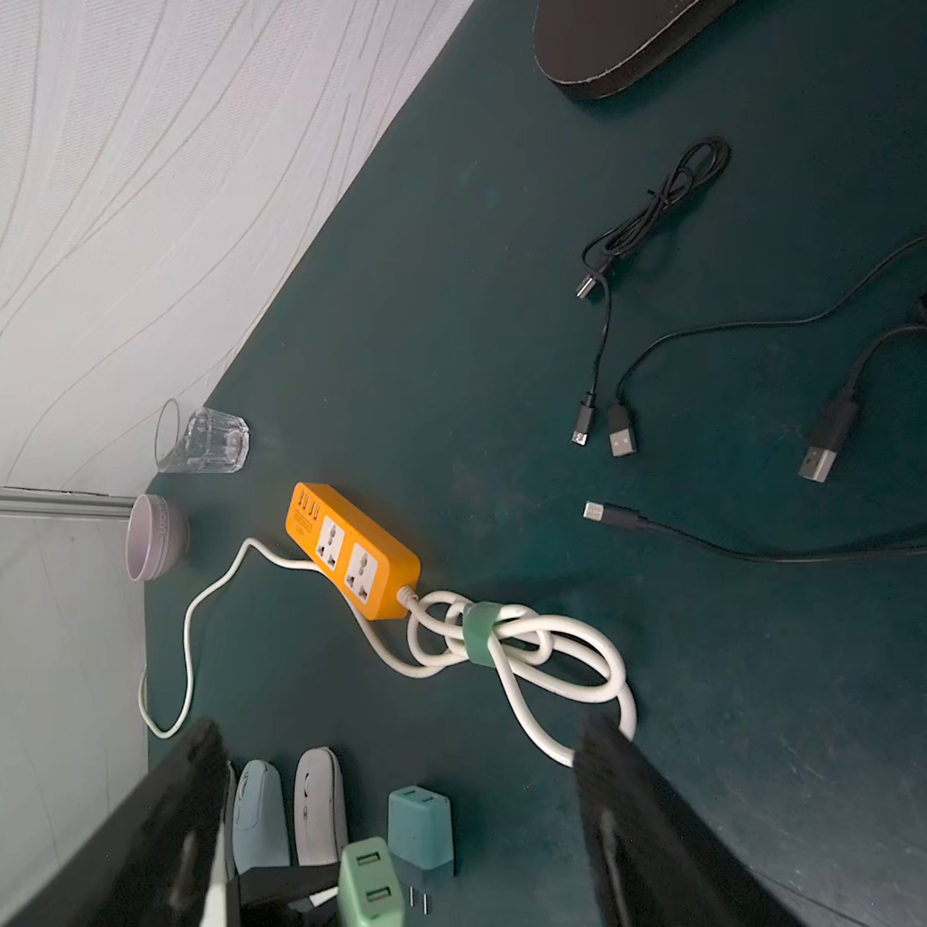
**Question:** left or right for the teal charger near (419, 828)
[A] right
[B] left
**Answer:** A

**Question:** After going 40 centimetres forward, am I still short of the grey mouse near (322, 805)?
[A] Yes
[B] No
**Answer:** B

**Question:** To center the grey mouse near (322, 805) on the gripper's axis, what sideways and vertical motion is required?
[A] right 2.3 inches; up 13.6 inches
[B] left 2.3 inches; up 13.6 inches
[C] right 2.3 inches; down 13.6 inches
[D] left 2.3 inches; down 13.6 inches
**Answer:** D

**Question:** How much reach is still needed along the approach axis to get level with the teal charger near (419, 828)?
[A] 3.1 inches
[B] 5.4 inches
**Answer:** B

